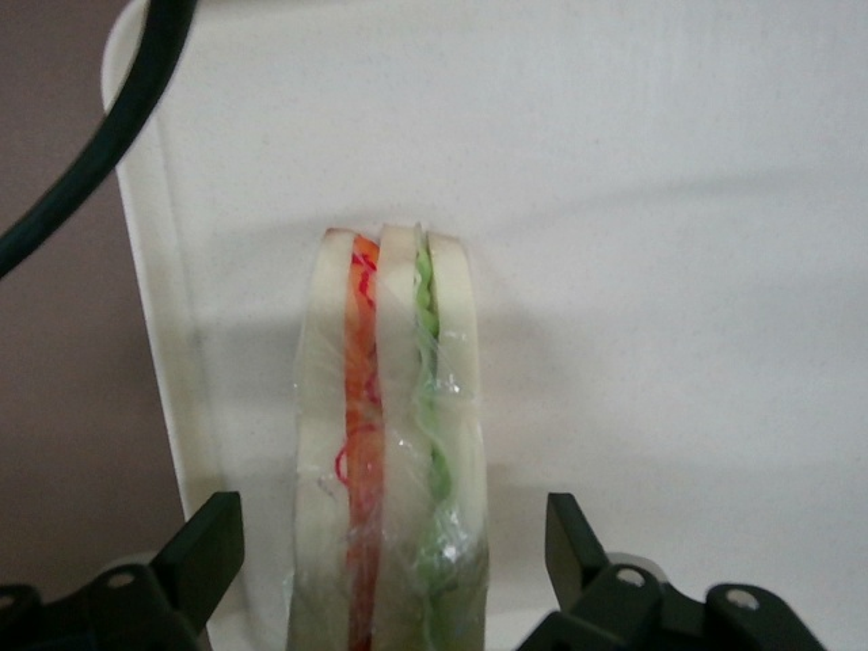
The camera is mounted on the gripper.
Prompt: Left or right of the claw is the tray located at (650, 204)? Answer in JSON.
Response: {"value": "right"}

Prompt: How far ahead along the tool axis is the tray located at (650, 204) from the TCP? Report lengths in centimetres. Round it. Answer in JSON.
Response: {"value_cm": 2}

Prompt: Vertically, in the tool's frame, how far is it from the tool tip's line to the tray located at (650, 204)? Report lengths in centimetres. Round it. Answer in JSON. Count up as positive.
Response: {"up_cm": 9}

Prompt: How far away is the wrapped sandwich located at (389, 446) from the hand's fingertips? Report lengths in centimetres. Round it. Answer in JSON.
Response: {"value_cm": 4}

